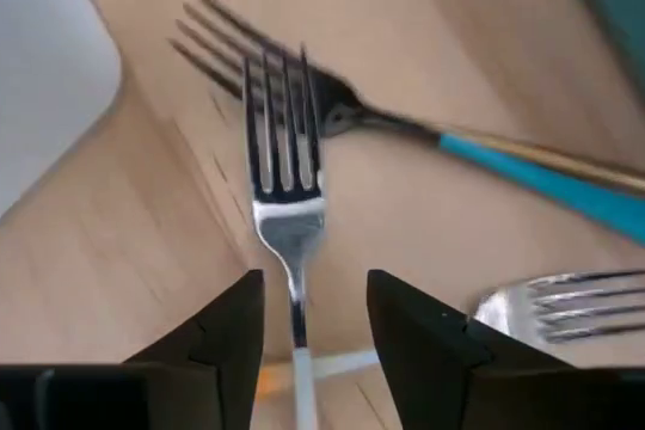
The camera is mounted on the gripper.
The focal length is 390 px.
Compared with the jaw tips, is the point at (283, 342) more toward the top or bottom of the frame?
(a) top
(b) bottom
(b) bottom
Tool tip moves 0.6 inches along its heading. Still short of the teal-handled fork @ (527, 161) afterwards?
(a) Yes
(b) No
(a) Yes
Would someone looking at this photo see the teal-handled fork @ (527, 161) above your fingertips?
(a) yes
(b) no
(a) yes
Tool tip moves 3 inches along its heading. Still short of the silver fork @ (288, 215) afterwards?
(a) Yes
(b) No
(b) No
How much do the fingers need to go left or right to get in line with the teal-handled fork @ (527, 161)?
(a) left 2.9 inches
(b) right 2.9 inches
(b) right 2.9 inches
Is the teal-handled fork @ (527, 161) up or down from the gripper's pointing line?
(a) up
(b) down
(a) up
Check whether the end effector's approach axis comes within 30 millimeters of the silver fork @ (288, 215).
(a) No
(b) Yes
(b) Yes
